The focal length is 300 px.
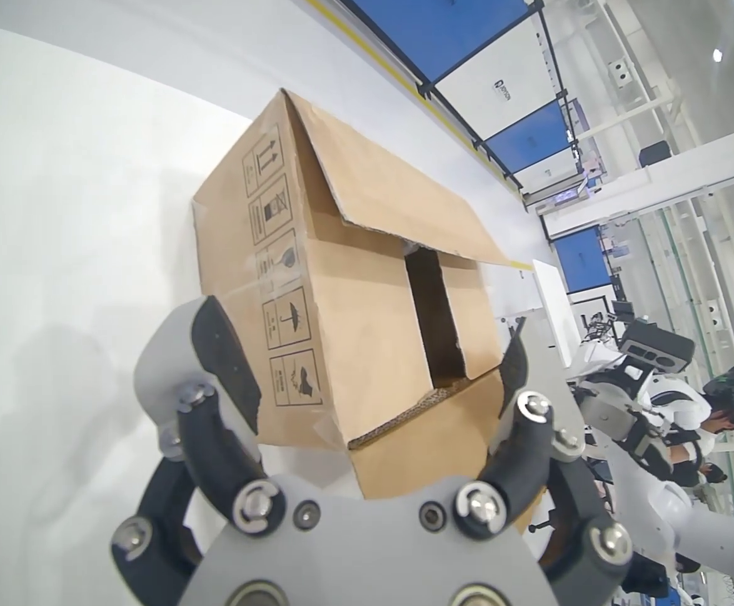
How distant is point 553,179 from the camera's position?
15.292 feet

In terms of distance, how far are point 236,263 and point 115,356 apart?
0.385ft

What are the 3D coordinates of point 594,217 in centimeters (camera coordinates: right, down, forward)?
(374.2, -141.1, 475.5)

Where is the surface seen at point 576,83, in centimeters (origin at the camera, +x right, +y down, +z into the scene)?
(321.6, -339.5, 433.1)

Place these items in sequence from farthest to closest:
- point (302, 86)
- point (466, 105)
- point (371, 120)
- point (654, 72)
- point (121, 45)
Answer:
point (654, 72)
point (466, 105)
point (371, 120)
point (302, 86)
point (121, 45)

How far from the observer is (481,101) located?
2.951m

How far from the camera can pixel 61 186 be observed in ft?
0.725

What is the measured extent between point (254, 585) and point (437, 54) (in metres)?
3.187

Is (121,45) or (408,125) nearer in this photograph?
(121,45)

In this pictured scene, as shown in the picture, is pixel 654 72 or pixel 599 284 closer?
pixel 654 72

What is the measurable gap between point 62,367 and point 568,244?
265.49 inches

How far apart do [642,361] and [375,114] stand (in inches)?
86.59

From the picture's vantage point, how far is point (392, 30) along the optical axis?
2.141 metres

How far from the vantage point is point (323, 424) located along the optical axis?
173mm

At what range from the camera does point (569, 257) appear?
5.533 m

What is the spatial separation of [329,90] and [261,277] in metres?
1.906

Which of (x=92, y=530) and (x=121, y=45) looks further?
(x=121, y=45)

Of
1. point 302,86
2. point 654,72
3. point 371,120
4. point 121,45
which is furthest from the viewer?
point 654,72

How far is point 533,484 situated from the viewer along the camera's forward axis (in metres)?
0.065

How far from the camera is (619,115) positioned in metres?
4.166

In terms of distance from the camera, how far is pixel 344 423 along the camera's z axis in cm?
17.0

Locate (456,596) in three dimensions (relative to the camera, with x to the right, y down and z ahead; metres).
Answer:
(0.015, 0.049, 0.046)

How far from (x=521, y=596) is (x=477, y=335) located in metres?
0.304
